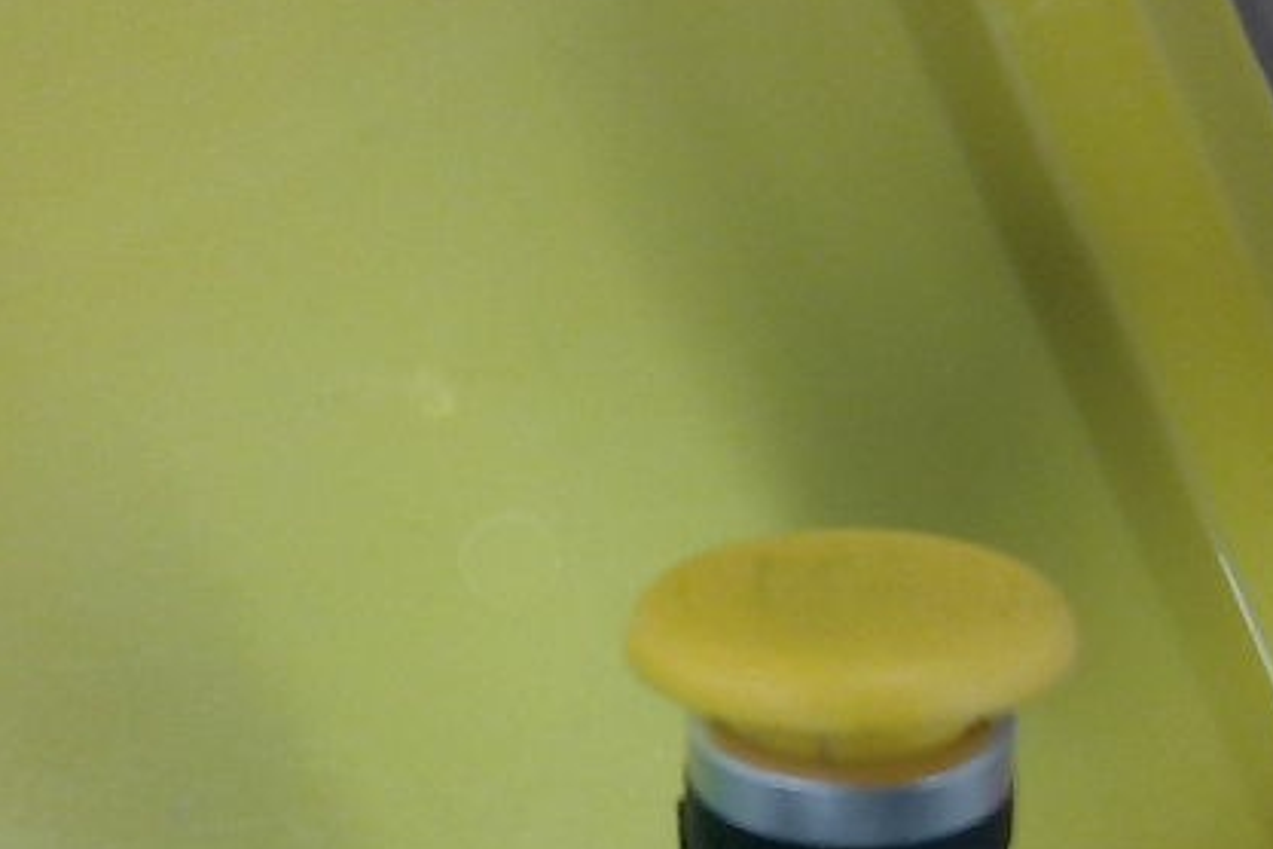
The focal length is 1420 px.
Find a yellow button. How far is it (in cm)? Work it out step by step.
Pixel: (853, 645)
Edge pixels: (637, 666), (1072, 630)
Span in the image = √((1072 − 637)² + (666 − 630)²) = 436 px
True span ≈ 4.1 cm
Distance from the camera = focal length × true span / span in the image = 1420 × 4.1 / 436 = 13.4 cm
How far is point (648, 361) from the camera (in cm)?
23.6
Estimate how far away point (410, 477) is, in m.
0.234
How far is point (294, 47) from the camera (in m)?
0.228
